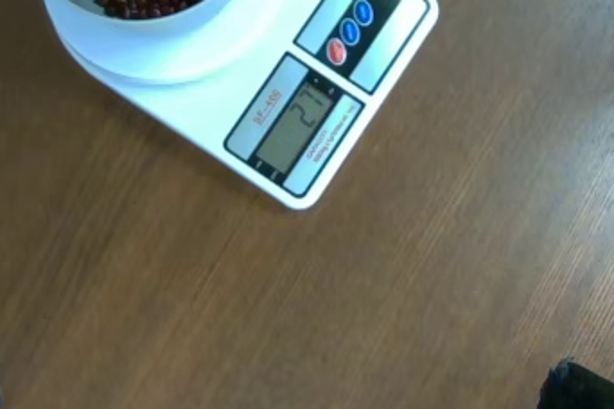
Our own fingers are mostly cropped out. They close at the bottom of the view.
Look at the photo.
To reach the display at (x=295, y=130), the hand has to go right.
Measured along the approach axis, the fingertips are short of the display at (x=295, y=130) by 24.3 centimetres.
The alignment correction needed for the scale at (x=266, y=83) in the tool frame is 0.6 centimetres left and 2.4 centimetres down.
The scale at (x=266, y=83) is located 25.8 centimetres from the end effector's fingertips.
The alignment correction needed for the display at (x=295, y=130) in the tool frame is 1.0 centimetres right and 4.7 centimetres down.
